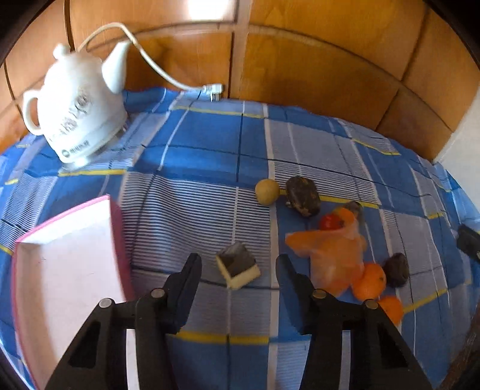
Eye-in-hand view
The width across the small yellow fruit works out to 2.6 centimetres.
